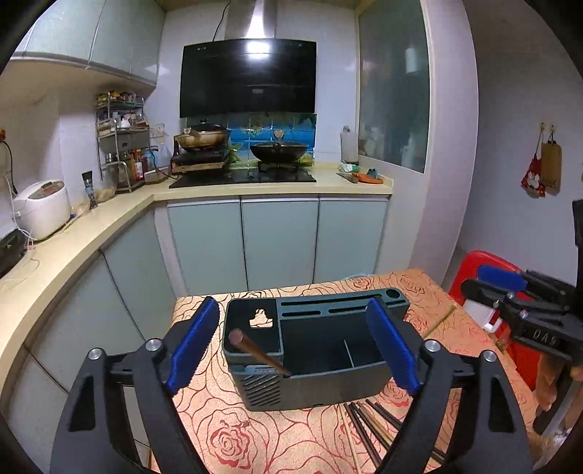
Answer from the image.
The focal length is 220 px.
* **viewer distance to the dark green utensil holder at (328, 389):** 229 millimeters
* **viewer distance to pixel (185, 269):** 1110 millimeters
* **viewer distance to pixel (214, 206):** 978 millimeters
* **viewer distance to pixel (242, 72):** 1037 millimeters
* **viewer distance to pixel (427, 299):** 467 millimeters
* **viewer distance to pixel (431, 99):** 631 millimeters
